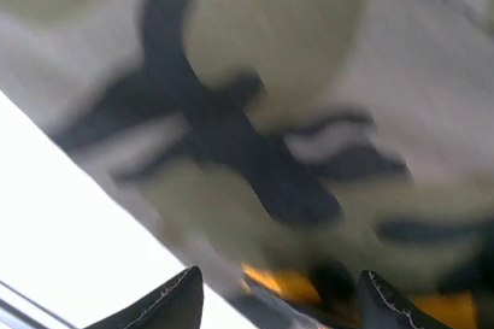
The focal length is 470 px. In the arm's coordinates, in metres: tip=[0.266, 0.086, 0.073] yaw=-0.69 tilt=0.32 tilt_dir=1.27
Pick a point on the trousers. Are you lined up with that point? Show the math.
Trousers: pixel (311, 113)
Where the gripper would land: (296, 211)
Offset right in the image: about 0.005 m
Offset up in the image: about 0.039 m
Image right, in the arm's axes = (cos(yaw), sin(yaw)) = (cos(-0.69), sin(-0.69)) = (0.771, -0.637)
Image up, in the arm's axes = (-sin(yaw), cos(yaw)) = (0.637, 0.771)
Move = offset right * image right + offset up * image up = 0.005 * (0.771, -0.637) + 0.039 * (0.637, 0.771) = (0.029, 0.027) m
Target = tip + move = (0.266, 0.086) + (0.029, 0.027) = (0.295, 0.113) m
Distance to move = sqrt(0.029^2 + 0.027^2) = 0.040 m
Lined up (within 0.02 m)? 0.040 >= 0.02, so no
